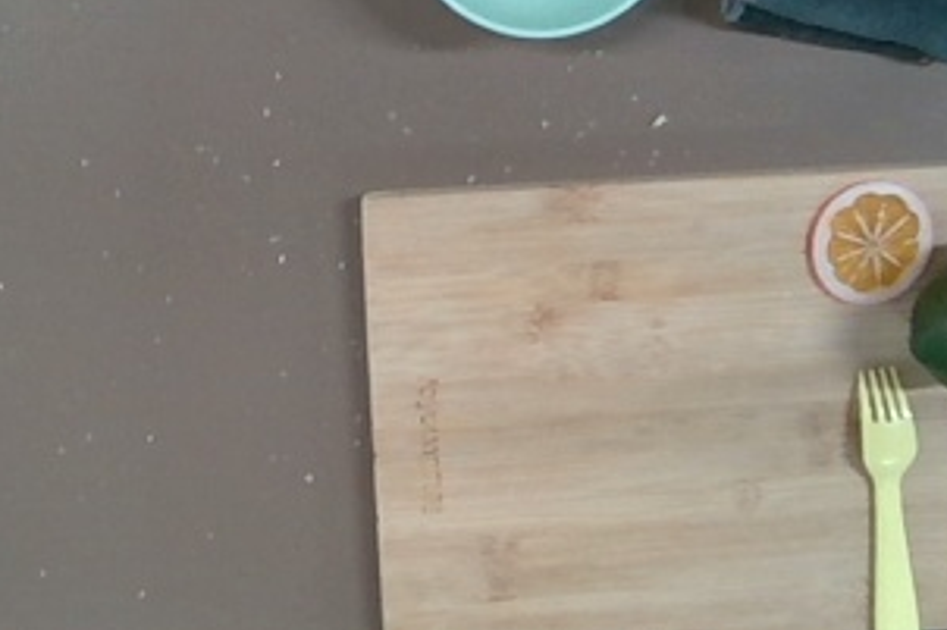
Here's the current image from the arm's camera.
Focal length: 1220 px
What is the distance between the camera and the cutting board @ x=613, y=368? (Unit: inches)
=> Somewhere near 22.4 in.
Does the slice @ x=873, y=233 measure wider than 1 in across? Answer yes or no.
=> yes
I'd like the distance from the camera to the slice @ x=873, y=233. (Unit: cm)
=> Somewhere near 55.4 cm.
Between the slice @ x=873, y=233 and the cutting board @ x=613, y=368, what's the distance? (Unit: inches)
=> Approximately 5.3 in.
